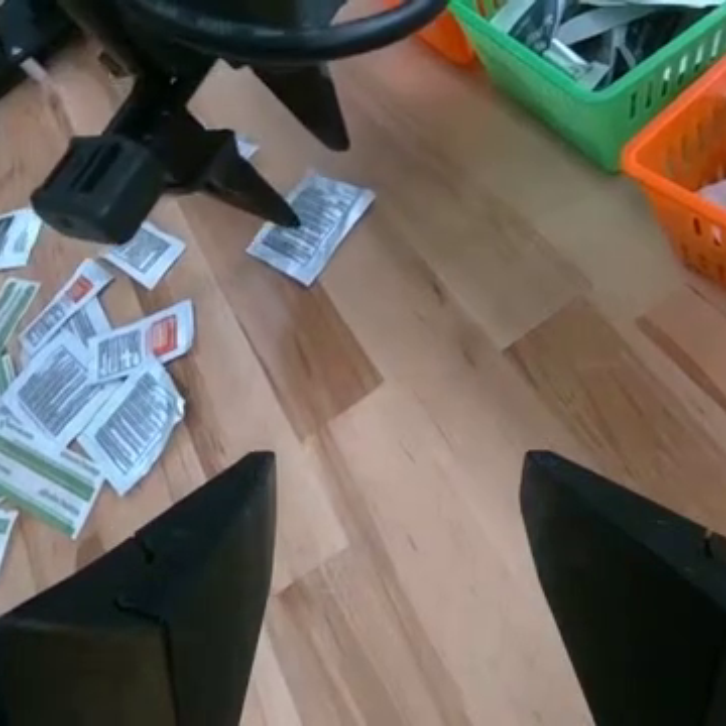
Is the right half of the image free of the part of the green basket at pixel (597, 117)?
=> No
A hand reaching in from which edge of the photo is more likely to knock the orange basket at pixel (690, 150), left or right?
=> Right
